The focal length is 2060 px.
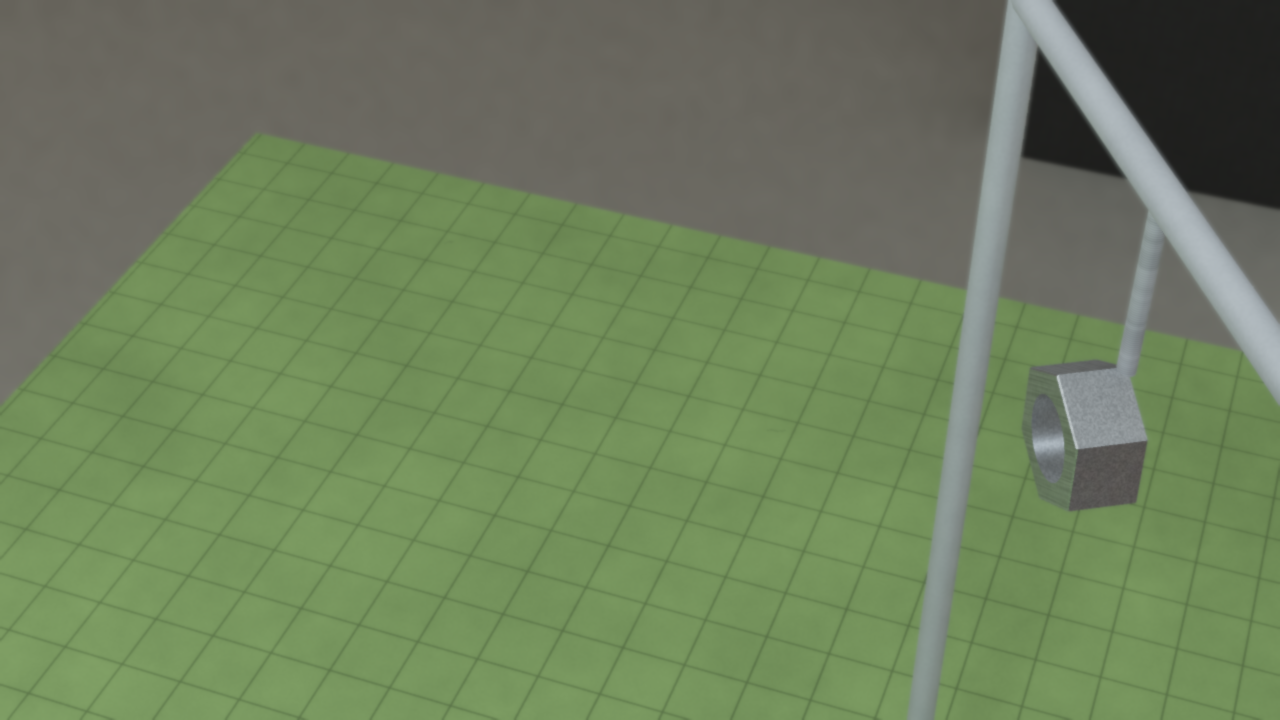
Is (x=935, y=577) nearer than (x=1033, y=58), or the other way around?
(x=1033, y=58)

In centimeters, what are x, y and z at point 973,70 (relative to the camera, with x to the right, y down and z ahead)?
(39.1, -34.0, 241.6)

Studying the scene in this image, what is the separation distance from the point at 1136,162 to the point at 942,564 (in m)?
0.169

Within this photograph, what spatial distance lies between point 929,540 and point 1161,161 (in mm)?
356

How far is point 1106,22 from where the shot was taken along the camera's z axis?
2.137m

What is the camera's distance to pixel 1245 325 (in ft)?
1.064

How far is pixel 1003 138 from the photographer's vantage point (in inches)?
16.78

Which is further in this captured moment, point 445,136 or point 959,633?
point 445,136

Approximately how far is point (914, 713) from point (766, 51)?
1960 millimetres

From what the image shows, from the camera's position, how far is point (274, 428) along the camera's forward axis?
0.741 meters

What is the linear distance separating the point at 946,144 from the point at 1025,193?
0.120m

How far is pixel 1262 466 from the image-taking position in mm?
731

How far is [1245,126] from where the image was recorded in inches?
84.78

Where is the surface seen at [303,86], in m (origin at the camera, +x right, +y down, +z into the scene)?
(-0.388, -0.315, 2.373)

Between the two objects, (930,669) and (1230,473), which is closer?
(930,669)

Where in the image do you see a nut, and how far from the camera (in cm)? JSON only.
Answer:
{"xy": [1083, 435], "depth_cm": 37.4}

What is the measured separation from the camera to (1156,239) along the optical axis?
14.16 inches

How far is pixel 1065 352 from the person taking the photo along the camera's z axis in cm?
78.0
